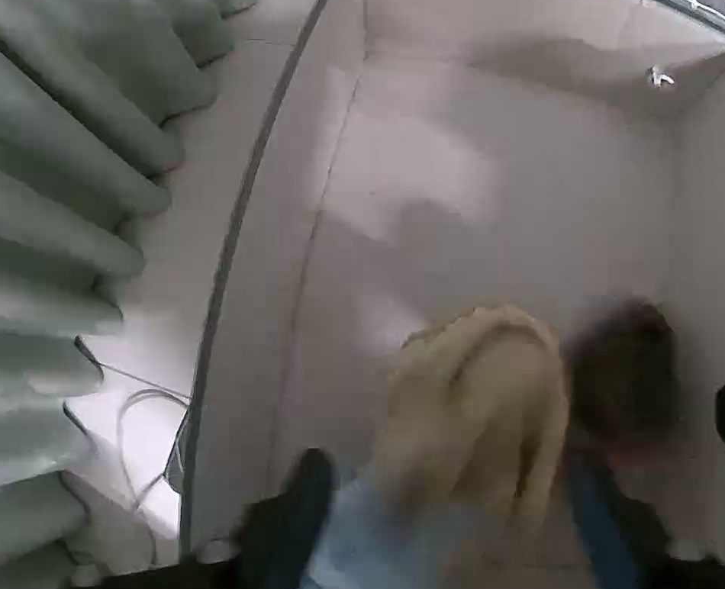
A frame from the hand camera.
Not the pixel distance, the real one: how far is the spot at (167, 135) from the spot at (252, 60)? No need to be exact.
approx 10 inches
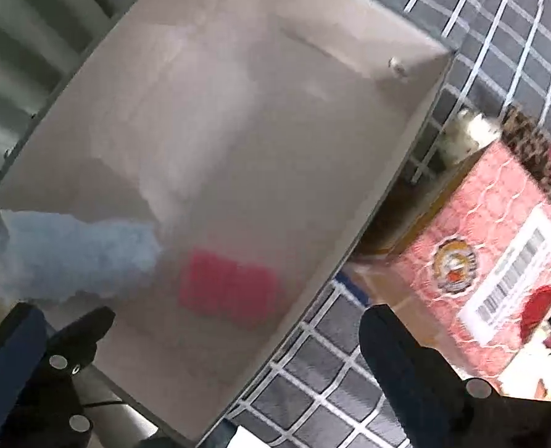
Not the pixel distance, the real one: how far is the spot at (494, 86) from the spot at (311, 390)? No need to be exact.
approx 12 inches
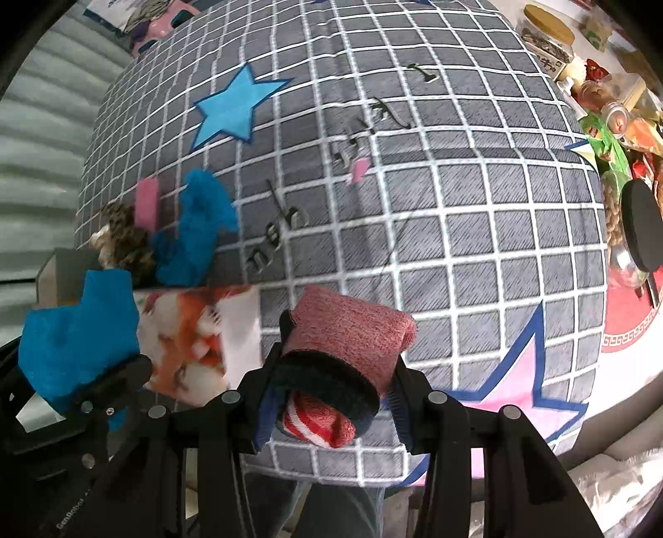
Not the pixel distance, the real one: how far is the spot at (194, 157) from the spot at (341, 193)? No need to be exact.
approx 8 inches
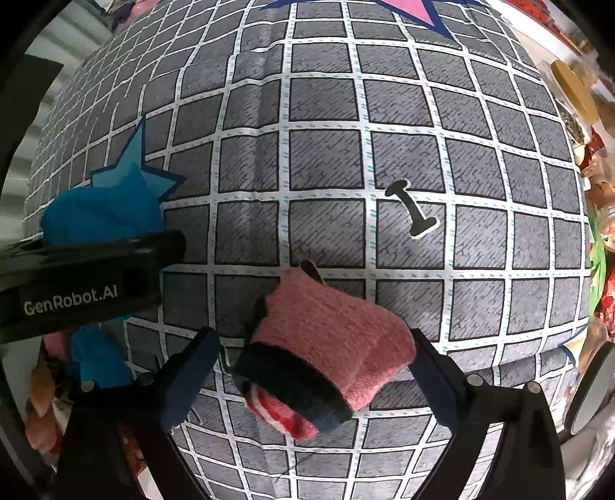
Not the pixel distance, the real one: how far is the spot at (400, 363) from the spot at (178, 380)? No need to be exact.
approx 4 inches
